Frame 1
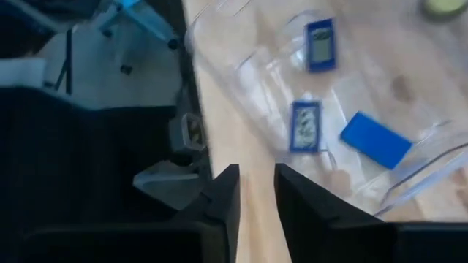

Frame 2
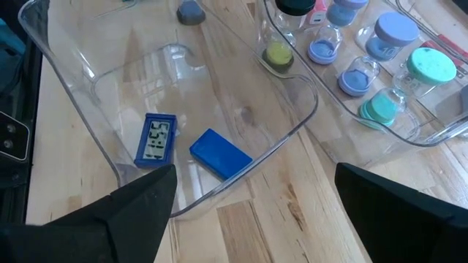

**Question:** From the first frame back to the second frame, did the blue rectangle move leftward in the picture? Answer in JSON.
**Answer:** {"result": "yes"}

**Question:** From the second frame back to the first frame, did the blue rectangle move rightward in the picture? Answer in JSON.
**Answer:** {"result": "yes"}

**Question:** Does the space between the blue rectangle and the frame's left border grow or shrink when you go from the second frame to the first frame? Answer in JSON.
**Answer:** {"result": "grow"}

